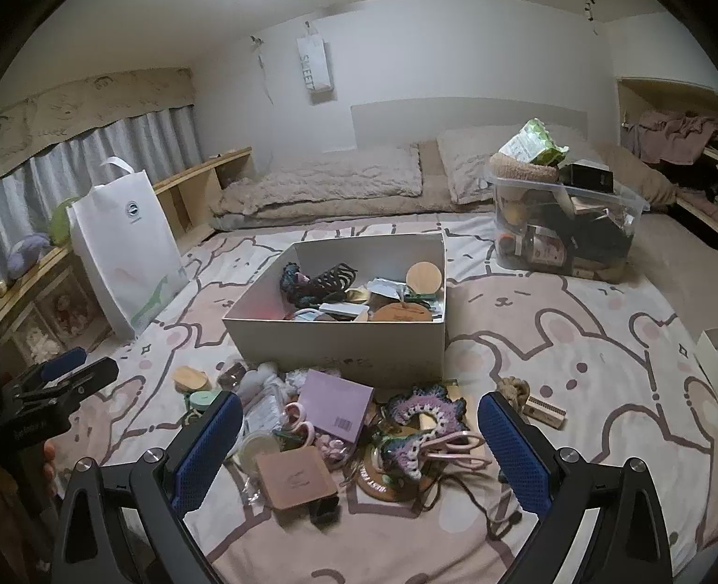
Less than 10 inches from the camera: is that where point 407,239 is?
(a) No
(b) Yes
a
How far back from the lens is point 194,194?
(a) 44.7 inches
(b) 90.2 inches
a
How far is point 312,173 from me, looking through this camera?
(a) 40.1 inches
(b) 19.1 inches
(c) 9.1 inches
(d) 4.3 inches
a
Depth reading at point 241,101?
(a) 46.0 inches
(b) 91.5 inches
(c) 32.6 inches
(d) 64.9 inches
a
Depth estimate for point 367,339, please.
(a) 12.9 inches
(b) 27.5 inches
a
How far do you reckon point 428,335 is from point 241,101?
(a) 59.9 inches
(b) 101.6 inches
a
